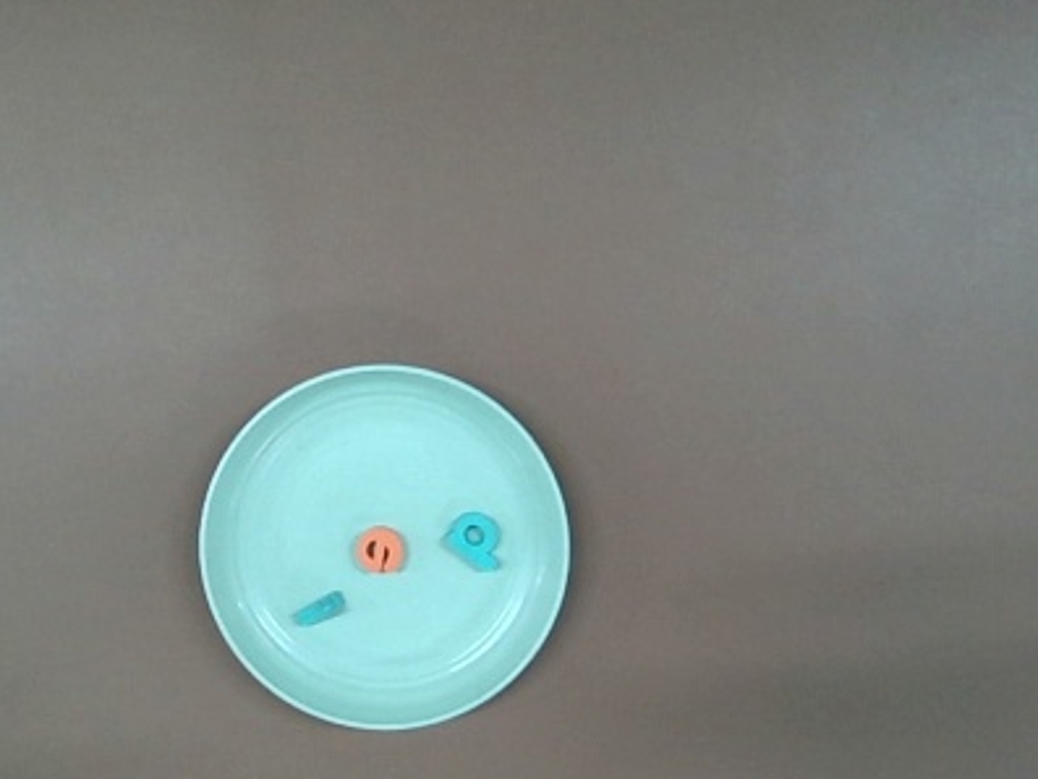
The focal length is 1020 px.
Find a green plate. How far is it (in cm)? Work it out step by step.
Position in the image: (369, 445)
Endpoints: (200, 547), (568, 547)
Size in the image = 568 - 200 = 368 px
Physical size ≈ 19.9 cm
Depth = focal length * physical size / size in the image = 1020 * 19.9 / 368 = 55.2 cm
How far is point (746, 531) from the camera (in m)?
0.56
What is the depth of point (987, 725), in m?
0.57
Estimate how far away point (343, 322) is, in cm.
55.6
